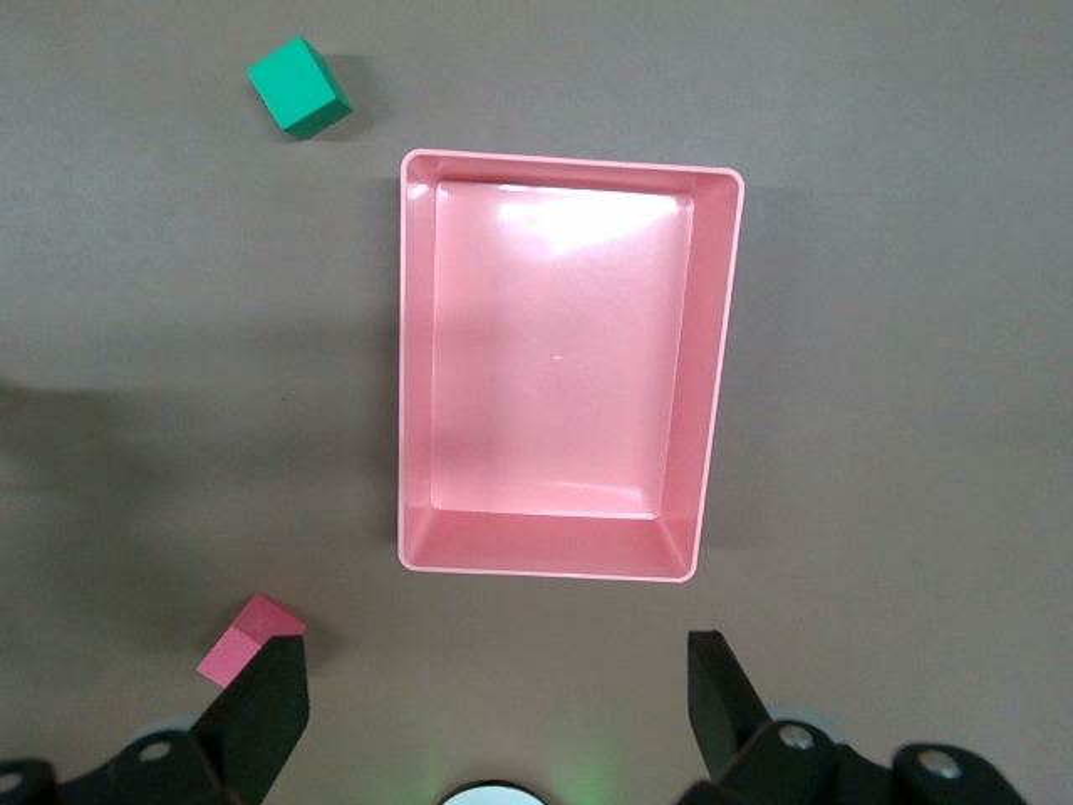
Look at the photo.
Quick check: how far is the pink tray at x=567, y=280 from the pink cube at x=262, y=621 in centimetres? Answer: 43 cm.
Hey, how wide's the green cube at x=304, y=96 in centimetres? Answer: 6 cm.
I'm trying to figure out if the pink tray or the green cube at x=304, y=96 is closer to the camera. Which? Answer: The green cube.
